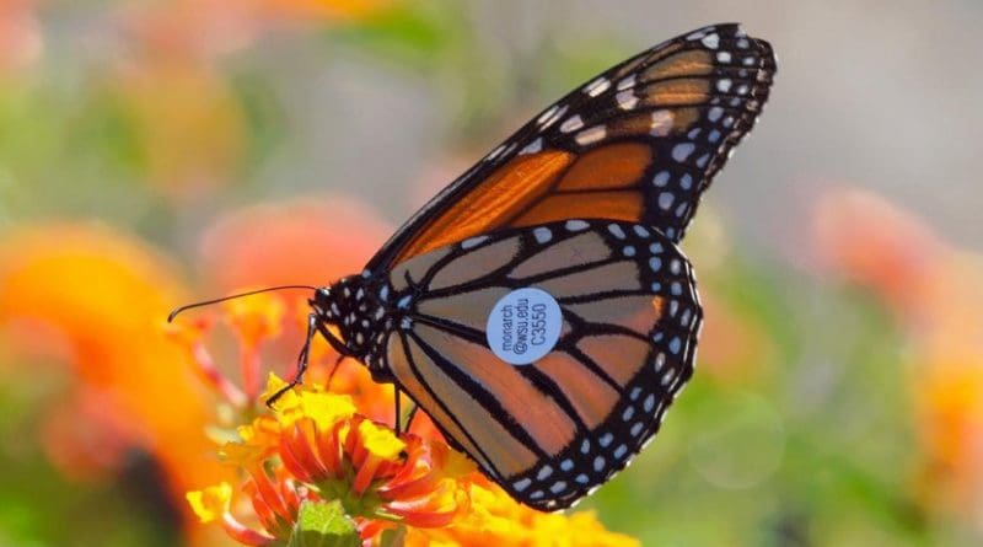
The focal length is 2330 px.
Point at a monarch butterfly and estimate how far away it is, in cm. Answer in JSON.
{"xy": [560, 271], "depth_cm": 27.3}
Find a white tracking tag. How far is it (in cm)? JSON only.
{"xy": [524, 326], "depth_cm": 27.3}
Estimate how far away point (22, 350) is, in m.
0.300
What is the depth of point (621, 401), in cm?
26.6
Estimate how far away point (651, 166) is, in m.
0.267
